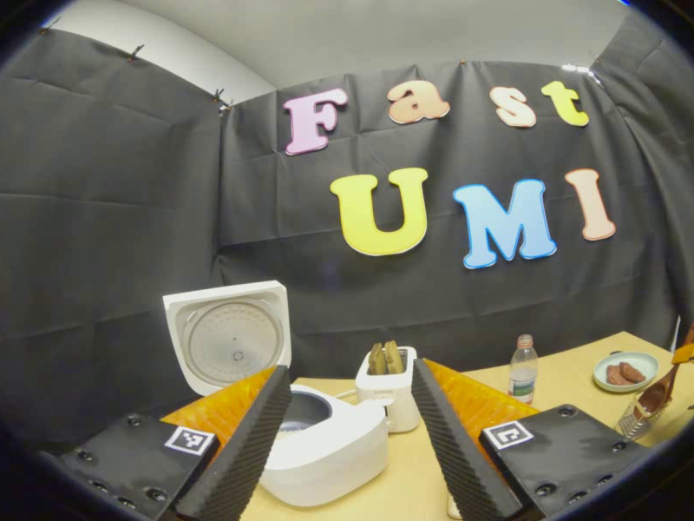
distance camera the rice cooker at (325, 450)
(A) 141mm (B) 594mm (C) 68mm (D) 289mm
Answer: D
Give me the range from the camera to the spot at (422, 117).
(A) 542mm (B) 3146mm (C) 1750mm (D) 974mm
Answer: D
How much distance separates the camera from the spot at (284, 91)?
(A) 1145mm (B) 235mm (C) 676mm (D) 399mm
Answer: A
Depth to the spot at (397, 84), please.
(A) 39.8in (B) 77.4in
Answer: A
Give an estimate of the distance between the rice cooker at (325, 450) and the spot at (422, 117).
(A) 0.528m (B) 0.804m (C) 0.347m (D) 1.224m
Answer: D
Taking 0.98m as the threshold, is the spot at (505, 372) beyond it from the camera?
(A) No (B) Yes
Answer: A
